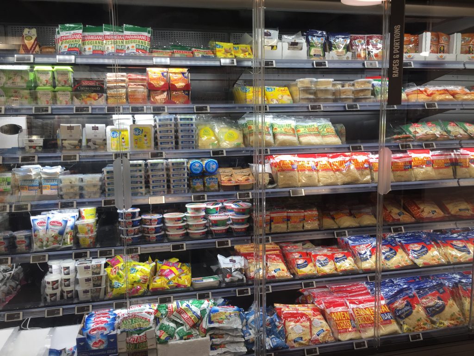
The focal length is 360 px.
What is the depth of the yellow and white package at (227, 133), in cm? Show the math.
Edge pixels: (224, 117), (224, 148)
Physical size ≈ 22.3 cm
Apparent size = 148 − 117 = 31 px
Depth = focal length × physical size / apparent size = 360 × 22.3 / 31 = 259.0 cm
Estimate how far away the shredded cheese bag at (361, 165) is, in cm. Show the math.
Edge pixels: (360, 152), (363, 183)
Physical size ≈ 24.1 cm
Apparent size = √((363 − 360)² + (183 − 152)²) = 31 px
Depth = focal length × physical size / apparent size = 360 × 24.1 / 31 = 279.9 cm
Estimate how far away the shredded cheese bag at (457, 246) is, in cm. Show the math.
Edge pixels: (442, 250), (473, 250)
Physical size ≈ 24.6 cm
Apparent size = 473 − 442 = 31 px
Depth = focal length × physical size / apparent size = 360 × 24.6 / 31 = 285.7 cm
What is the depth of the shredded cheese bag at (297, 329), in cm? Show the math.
Edge pixels: (295, 310), (295, 347)
Physical size ≈ 24.6 cm
Apparent size = 347 − 310 = 37 px
Depth = focal length × physical size / apparent size = 360 × 24.6 / 37 = 239.4 cm
